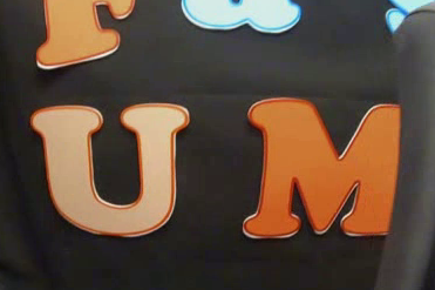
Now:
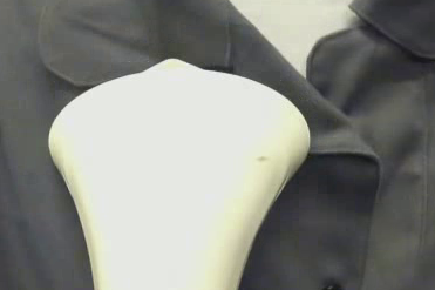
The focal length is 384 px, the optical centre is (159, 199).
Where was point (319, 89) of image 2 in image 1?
out of view
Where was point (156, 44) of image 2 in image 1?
out of view
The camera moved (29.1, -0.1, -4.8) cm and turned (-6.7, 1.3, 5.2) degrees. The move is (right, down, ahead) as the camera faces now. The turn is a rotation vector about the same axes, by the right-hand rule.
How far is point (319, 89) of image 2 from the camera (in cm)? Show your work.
Same point in image 1: out of view, so can't triangulate
Depth by eye ≈ 16.0 cm
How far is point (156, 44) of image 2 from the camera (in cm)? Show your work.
Same point in image 1: out of view, so can't triangulate
Depth by eye ≈ 15.9 cm
